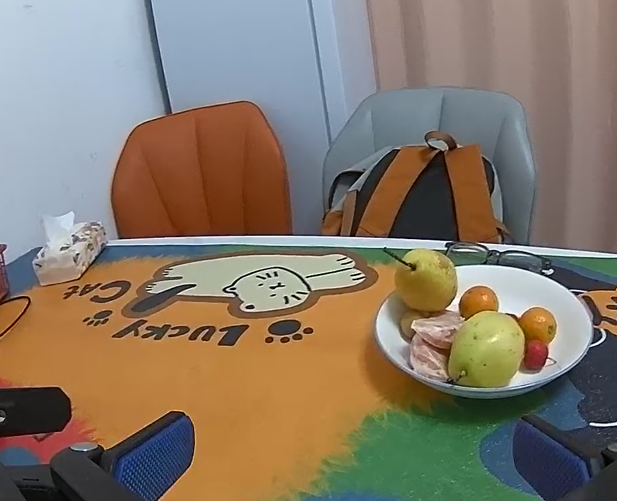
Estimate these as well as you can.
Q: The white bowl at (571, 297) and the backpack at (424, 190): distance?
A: 50.6 cm
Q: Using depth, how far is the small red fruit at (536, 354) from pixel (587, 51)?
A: 138.6 cm
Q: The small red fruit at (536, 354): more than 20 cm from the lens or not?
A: yep
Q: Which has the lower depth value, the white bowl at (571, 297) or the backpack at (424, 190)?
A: the white bowl
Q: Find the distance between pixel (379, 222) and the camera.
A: 92.5 cm
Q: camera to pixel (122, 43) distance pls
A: 126.0 cm
